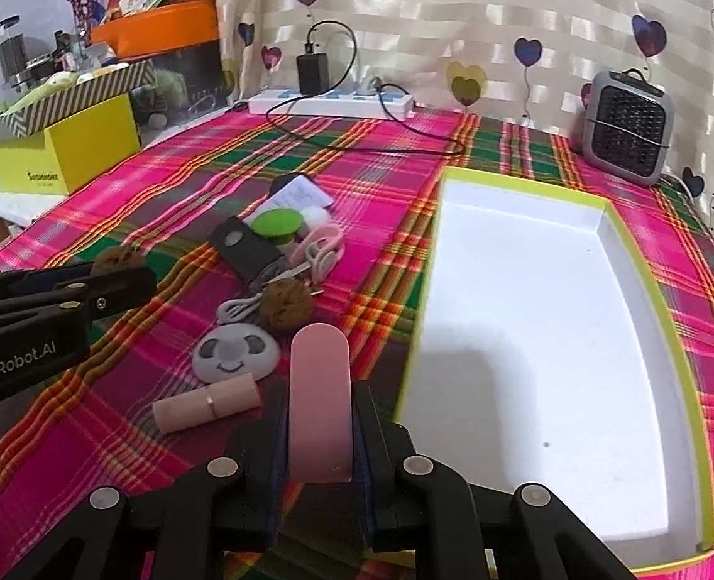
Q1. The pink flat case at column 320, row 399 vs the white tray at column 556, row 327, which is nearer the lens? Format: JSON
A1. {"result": "pink flat case"}

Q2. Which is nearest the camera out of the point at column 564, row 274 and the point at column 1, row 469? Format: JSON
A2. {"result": "point at column 1, row 469"}

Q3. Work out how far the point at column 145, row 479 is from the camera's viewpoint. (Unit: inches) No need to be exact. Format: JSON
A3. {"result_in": 5}

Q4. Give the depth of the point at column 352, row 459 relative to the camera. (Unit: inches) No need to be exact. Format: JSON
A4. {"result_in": 4}

